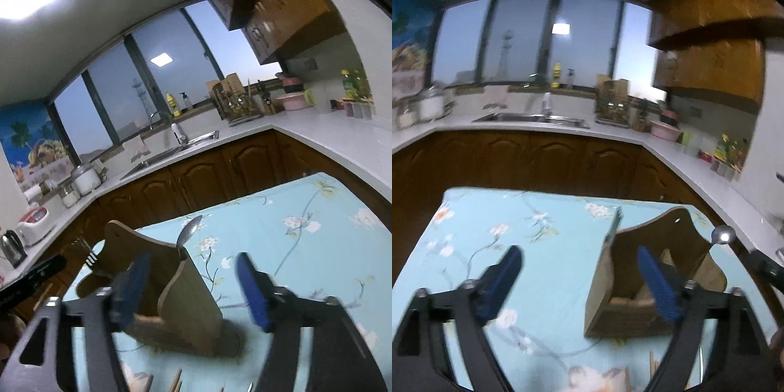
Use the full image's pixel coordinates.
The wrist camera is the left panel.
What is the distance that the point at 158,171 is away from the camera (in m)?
1.240

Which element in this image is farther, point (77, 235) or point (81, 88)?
point (81, 88)

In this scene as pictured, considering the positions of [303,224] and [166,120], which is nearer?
[303,224]

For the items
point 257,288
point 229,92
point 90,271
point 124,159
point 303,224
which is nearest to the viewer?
point 257,288

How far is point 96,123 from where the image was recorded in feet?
6.046

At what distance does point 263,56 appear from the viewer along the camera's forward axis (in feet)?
3.723

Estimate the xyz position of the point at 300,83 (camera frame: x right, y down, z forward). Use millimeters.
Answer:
(812, -888, 1080)

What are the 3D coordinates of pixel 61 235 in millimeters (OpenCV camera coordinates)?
(-904, 248, 997)

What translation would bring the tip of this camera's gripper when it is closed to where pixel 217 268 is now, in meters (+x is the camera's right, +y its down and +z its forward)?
(0.041, 0.084, 0.184)

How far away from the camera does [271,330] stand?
0.057 meters

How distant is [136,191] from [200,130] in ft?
2.554

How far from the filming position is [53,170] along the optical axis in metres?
1.675

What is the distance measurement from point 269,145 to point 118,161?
59.36 inches

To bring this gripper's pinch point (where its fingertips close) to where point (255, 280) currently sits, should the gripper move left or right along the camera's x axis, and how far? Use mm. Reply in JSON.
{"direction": "right", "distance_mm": 32}

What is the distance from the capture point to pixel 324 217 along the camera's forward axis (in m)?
0.293

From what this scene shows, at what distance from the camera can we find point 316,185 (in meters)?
0.386

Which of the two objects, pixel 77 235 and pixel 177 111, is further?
pixel 177 111

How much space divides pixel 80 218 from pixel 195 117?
127.2 centimetres

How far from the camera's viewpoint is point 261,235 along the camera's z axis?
1.102 ft

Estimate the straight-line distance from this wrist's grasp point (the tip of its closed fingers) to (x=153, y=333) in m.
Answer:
0.111

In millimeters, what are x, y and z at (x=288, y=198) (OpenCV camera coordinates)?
(217, 5, 397)

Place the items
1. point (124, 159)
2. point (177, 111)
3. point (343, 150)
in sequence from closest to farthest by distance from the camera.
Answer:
point (343, 150)
point (177, 111)
point (124, 159)

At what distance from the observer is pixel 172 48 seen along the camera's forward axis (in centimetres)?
143.6

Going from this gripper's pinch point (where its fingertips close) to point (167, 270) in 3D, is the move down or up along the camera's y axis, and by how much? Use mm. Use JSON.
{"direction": "down", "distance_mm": 34}

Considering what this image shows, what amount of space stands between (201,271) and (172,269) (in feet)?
0.524

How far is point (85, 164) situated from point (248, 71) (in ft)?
6.061

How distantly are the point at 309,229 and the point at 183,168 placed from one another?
99.4 cm
